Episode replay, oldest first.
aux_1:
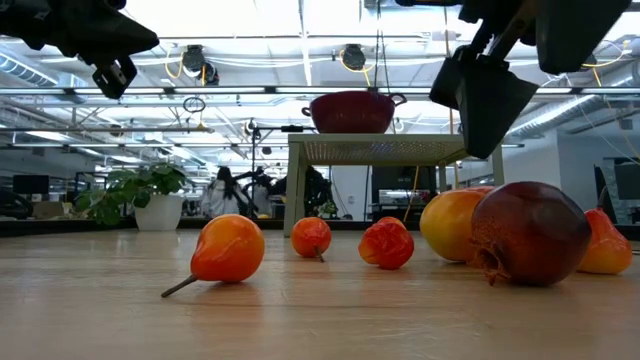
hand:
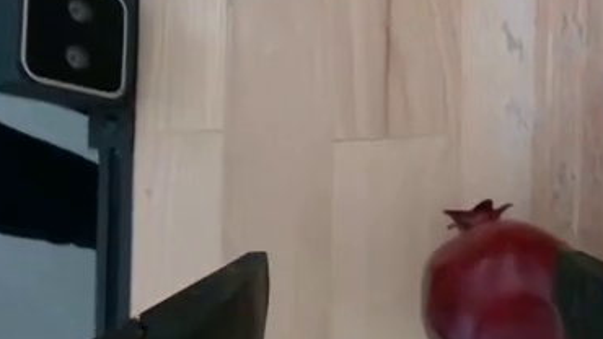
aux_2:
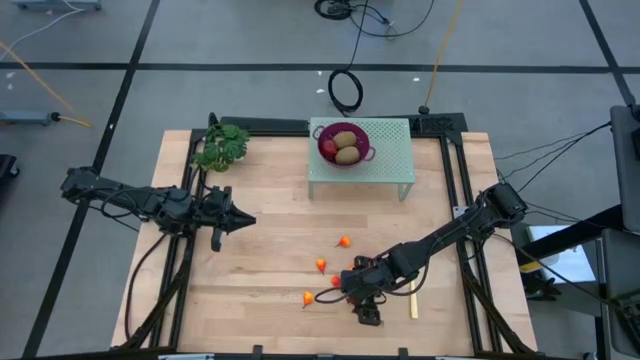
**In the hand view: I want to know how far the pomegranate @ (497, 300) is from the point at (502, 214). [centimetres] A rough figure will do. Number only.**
5

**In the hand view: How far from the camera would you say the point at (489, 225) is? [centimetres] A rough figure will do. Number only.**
15

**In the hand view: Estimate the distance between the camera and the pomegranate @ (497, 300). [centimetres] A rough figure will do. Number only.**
13

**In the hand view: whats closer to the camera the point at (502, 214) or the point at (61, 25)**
point at (502, 214)

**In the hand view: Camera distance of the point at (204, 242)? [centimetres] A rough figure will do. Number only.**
22

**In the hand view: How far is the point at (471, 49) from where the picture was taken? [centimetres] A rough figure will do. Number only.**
17

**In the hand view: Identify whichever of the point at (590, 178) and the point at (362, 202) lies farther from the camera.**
point at (362, 202)

